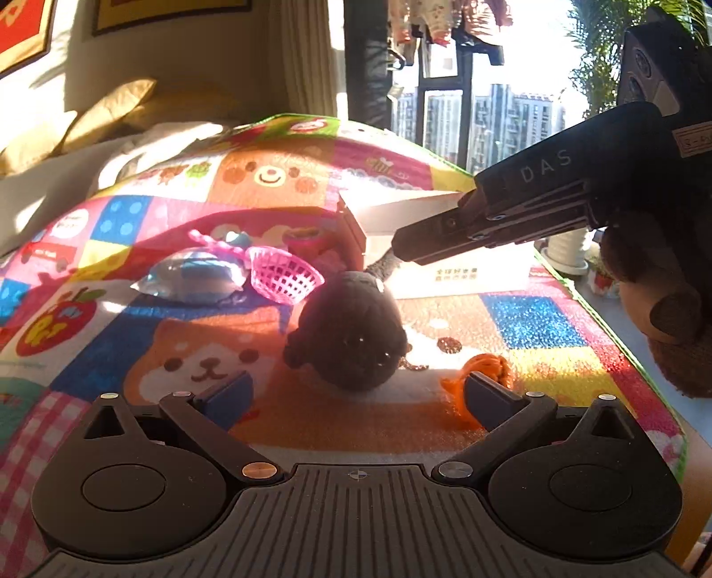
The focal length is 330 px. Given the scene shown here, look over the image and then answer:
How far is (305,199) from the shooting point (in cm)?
51.7

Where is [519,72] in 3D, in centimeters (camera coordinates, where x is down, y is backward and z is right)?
(-160.8, -181.3, 118.5)

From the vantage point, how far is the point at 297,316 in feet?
1.007

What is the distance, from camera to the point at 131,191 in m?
0.466

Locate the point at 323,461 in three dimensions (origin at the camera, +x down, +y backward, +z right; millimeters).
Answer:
(97, -174, -19)

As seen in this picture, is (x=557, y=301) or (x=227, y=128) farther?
(x=227, y=128)

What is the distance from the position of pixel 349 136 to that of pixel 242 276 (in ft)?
1.460

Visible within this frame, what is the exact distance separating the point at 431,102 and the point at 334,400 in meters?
3.466

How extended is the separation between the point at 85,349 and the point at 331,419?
0.242 m

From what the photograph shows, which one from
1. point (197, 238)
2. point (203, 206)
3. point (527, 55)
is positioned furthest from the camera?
point (527, 55)

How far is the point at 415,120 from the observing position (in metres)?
3.187

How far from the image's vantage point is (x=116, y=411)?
0.231 ft

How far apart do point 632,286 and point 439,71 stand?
328.8cm

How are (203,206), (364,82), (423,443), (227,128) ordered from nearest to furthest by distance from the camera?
(423,443)
(203,206)
(227,128)
(364,82)

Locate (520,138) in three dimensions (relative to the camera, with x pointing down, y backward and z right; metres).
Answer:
(-1.252, -2.254, 1.321)

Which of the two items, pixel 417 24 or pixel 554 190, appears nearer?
pixel 554 190

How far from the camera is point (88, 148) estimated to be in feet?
2.543

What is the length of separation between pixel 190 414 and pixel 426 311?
266 mm

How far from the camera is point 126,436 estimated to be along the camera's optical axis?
60mm

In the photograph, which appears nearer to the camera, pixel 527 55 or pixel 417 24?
pixel 417 24

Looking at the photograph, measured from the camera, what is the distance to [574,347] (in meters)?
0.266

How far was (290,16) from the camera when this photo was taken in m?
0.805

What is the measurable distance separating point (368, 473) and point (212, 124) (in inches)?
42.07
